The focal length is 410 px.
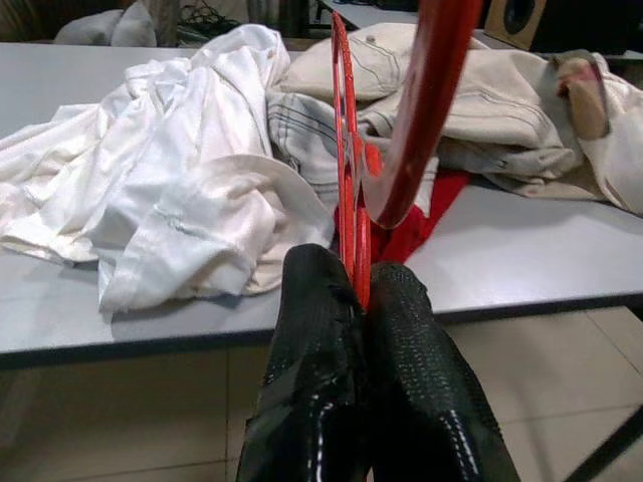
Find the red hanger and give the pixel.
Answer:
[346, 191]

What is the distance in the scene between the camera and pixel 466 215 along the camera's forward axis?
37.2 cm

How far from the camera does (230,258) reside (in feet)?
0.727

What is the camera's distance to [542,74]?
41.3 cm

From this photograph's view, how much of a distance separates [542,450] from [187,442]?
2.605 feet

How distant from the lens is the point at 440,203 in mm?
366

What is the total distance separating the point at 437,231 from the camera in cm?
34.7

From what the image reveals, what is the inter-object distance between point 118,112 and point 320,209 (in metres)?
0.249

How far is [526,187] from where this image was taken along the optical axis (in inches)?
16.14

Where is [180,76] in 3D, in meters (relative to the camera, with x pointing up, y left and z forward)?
(0.143, 0.129, 0.370)

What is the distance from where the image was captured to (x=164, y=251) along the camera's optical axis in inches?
8.60

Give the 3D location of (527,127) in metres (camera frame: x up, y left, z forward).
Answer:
(0.096, -0.183, 0.364)

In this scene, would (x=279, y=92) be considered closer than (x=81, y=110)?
Yes

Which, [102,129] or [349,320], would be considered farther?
[102,129]

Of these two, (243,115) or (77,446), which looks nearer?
(243,115)

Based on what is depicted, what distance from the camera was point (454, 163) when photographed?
1.302ft

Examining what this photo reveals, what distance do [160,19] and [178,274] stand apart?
1.433m

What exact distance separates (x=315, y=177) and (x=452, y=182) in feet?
0.525
